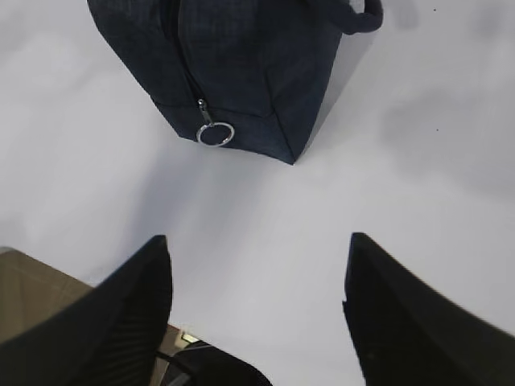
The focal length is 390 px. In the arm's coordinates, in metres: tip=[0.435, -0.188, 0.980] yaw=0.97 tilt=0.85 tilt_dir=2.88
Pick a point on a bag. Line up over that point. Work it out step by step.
Bag: at (235, 71)
Where the gripper would land: (344, 300)
Offset right in the picture ~ -0.037 m
Offset up in the picture ~ 0.127 m
Picture right, in the arm's axes = (cos(yaw), sin(yaw)) = (cos(0.97), sin(0.97)) = (0.565, 0.825)
Picture up, in the arm's axes = (-sin(yaw), cos(yaw)) = (-0.825, 0.565)
Move = offset right * picture right + offset up * picture up = -0.037 * (0.565, 0.825) + 0.127 * (-0.825, 0.565) = (-0.126, 0.041) m
Goal = tip + move = (0.435, -0.188) + (-0.126, 0.041) = (0.309, -0.147) m
Length of the move = sqrt((-0.126)**2 + 0.041**2) = 0.133 m
Already lined up (within 0.02 m)? 0.133 >= 0.02, so no
